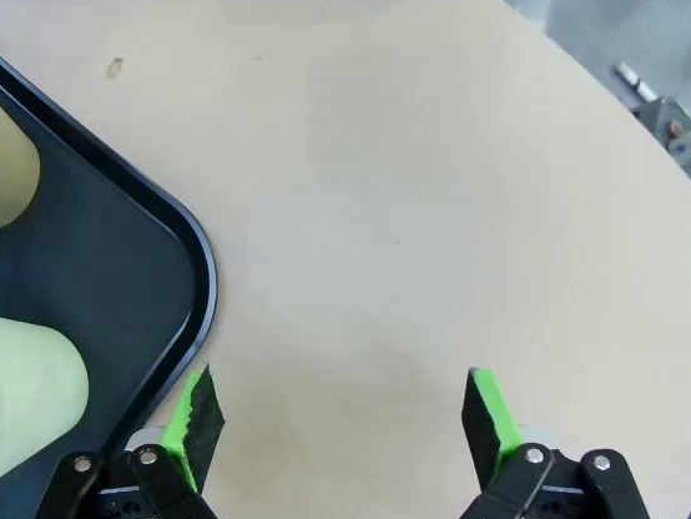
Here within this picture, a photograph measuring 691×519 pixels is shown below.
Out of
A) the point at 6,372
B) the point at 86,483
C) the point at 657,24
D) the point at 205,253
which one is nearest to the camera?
the point at 86,483

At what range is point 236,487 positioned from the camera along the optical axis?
0.229 m

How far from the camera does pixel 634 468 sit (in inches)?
10.54

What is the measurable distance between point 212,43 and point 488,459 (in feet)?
0.921

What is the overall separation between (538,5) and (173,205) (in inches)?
66.29

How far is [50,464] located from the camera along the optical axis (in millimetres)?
209

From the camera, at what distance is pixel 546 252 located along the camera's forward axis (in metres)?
0.280

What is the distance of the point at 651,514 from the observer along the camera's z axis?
264 millimetres

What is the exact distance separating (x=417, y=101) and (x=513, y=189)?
0.085 metres

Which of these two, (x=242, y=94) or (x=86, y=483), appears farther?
(x=242, y=94)

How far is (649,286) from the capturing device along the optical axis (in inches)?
11.45

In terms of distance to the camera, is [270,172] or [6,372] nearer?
[6,372]

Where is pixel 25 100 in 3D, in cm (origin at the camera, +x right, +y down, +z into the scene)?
(-21.1, -10.5, 23.3)

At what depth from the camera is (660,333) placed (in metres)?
0.287

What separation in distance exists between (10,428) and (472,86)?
324 mm

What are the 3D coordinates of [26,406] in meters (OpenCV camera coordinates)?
(-0.128, 0.059, 0.144)

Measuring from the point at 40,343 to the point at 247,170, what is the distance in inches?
5.88

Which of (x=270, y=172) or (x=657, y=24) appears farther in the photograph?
(x=657, y=24)

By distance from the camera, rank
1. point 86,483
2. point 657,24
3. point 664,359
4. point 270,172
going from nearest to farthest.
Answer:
point 86,483 → point 270,172 → point 664,359 → point 657,24

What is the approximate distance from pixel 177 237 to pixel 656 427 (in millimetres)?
365

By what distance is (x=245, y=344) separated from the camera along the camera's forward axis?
242mm

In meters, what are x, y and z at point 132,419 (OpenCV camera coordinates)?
(-0.116, 0.088, 0.219)

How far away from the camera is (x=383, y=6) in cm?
29.0
